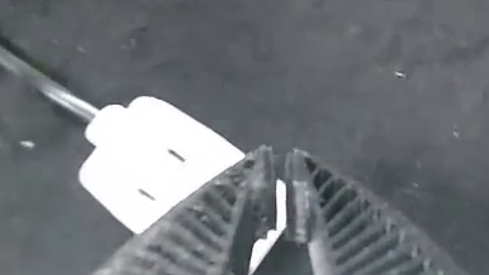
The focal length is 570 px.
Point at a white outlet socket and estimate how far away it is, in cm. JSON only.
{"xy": [146, 160], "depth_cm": 15.4}
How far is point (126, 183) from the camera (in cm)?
15.2
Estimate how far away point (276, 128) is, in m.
0.162
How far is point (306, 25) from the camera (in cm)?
16.5
